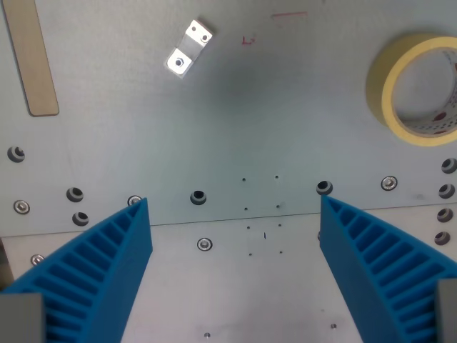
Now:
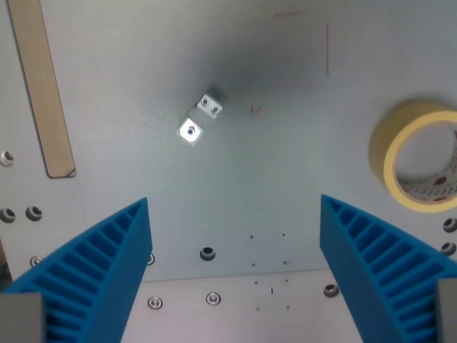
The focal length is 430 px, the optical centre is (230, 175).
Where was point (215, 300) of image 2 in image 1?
[206, 246]
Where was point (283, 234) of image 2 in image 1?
[277, 176]
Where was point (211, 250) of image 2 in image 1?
[201, 194]
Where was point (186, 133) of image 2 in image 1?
[174, 65]
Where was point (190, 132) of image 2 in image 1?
[178, 63]
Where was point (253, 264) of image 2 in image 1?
[246, 208]
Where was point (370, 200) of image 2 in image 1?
[367, 140]
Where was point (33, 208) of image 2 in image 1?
[16, 149]
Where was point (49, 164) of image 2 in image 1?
[31, 102]
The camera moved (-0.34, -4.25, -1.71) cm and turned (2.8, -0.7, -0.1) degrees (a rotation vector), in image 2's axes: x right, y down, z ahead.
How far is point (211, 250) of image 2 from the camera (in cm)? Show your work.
In image 1: (201, 194)
Lens distortion: small
Corrected for the turn = (201, 194) rotated by (-2.8, 0.7, 0.1) degrees = (206, 215)
Disparity in y = 215 - 250 = -35 px
Pixels from centre = 215 - 175 = 40 px
Depth = (focal length * move down - pixels from centre * move ahead) / disparity = (430 * (-4.25) - 40 * (-1.71)) / (-35) = (-1827.5 - (-68.4)) / (-35) = -1759.1 / (-35) = 50.3 cm
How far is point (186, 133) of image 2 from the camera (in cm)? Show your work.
In image 1: (174, 65)
Lens distortion: small
Corrected for the turn = (174, 65) rotated by (-2.8, 0.7, 0.1) degrees = (180, 87)
Disparity in y = 87 - 133 = -46 px
Pixels from centre = 87 - 175 = -88 px
Depth = (focal length * move down - pixels from centre * move ahead) / disparity = (430 * (-4.25) - (-88) * (-1.71)) / (-46) = (-1827.5 - 150.48) / (-46) = -1977.98 / (-46) = 43.0 cm
